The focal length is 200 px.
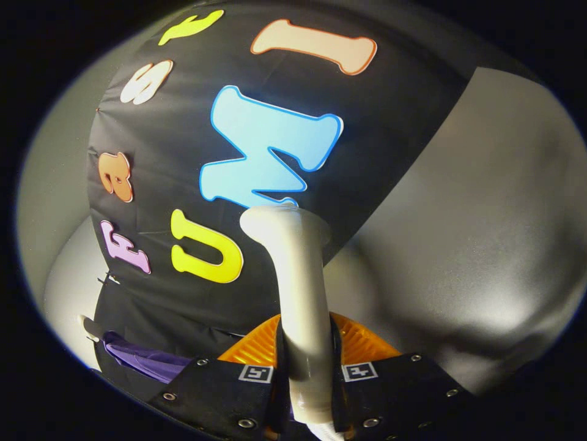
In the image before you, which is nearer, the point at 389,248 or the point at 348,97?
the point at 389,248

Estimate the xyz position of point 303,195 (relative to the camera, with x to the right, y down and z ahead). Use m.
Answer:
(0.024, -0.072, 0.493)

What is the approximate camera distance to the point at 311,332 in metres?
0.10

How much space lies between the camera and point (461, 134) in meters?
0.12

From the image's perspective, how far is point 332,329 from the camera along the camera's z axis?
107mm

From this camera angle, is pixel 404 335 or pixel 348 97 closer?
pixel 404 335

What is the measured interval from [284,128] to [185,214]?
1.381 ft

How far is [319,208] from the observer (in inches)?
19.94

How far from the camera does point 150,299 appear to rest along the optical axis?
36.55 inches

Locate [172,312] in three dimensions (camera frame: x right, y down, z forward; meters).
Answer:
(-0.757, 0.624, 0.937)

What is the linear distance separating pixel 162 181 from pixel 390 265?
0.64 metres

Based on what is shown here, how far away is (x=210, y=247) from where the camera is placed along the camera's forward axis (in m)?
0.63

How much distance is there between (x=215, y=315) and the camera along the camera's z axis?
0.81m

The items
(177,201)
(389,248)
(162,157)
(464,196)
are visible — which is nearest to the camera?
(464,196)

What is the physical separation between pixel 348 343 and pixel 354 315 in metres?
0.12

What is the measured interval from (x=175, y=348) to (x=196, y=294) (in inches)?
21.23

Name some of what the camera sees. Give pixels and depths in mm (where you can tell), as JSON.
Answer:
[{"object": "black cloth wall", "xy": [397, 122], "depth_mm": 357}, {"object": "grey booth panel", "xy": [496, 233]}, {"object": "garment steamer", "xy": [300, 294], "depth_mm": 115}]

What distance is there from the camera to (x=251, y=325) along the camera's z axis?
0.80 metres
